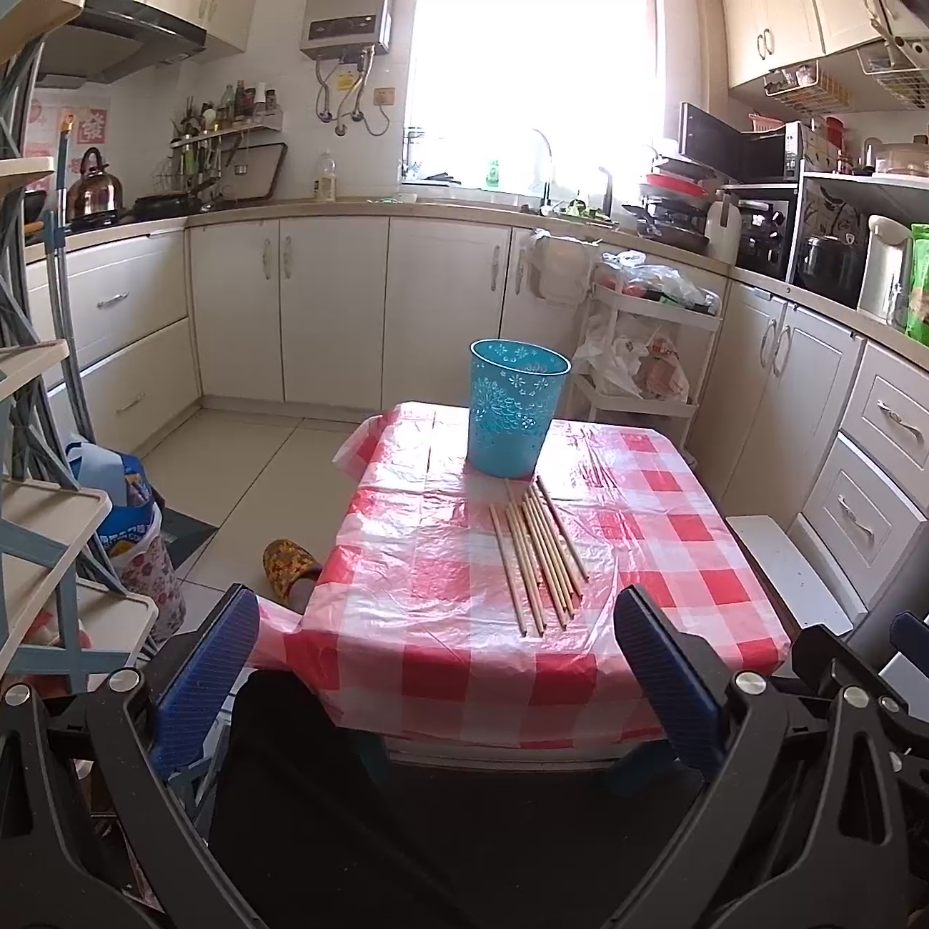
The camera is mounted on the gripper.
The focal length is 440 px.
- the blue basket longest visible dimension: 7.6 in
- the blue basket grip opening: 4.2 in
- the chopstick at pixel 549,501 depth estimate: 21.5 in
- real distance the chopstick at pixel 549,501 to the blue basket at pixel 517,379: 6.3 in
